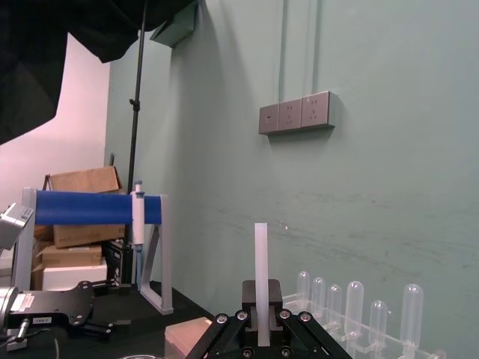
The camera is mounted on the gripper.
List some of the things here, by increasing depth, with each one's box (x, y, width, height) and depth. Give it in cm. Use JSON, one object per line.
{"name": "clear plastic test tube", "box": [400, 284, 24, 74], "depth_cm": 24.2}
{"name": "clear plastic test tube", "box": [369, 300, 19, 51], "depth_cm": 25.3}
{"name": "clear test tube rack", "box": [283, 271, 163, 88], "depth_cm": 26.8}
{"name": "clear plastic test tube", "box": [344, 281, 20, 58], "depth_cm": 27.0}
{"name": "clear plastic test tube", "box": [326, 284, 16, 41], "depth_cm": 29.4}
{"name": "clear plastic test tube", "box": [311, 277, 15, 42], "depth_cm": 31.0}
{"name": "clear plastic test tube", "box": [296, 271, 15, 39], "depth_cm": 33.0}
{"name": "cardboard box", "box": [165, 317, 47, 42], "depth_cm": 48.4}
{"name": "gray wall socket", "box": [278, 99, 24, 32], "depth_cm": 85.9}
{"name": "black softbox", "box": [0, 0, 195, 144], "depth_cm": 113.9}
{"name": "black light stand", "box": [126, 0, 22, 194], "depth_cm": 114.7}
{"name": "white box", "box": [43, 257, 64, 34], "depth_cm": 151.9}
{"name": "cardboard box", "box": [37, 245, 65, 23], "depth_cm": 158.4}
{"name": "cardboard box", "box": [46, 166, 79, 82], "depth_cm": 174.0}

